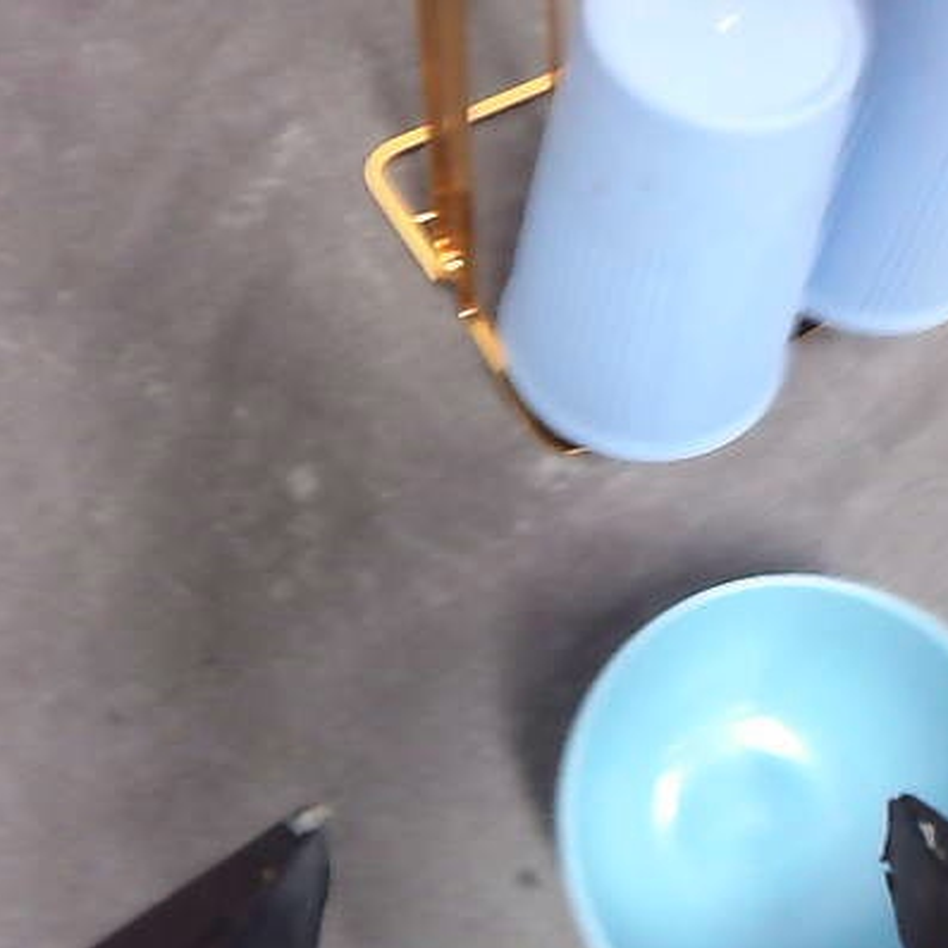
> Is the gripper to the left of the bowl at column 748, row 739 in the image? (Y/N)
Y
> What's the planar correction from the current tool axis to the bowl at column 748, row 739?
40 mm to the right, 86 mm down
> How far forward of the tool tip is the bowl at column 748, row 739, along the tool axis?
176 mm
